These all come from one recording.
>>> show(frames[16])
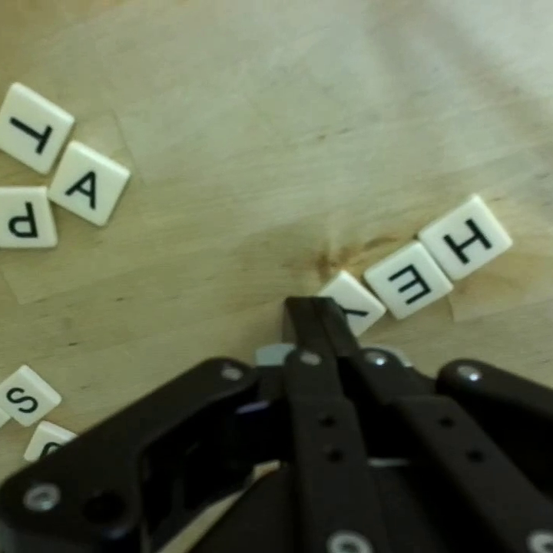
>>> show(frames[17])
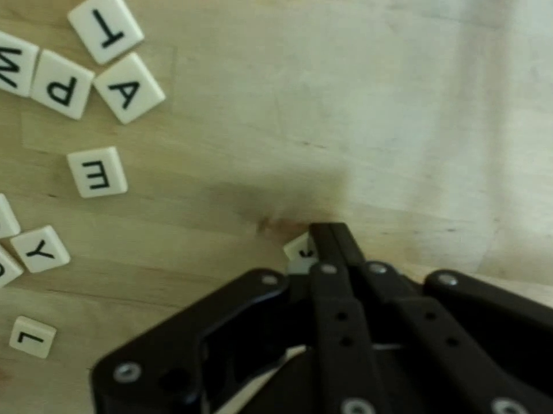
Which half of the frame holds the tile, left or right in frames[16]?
right
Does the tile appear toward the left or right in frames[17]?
left
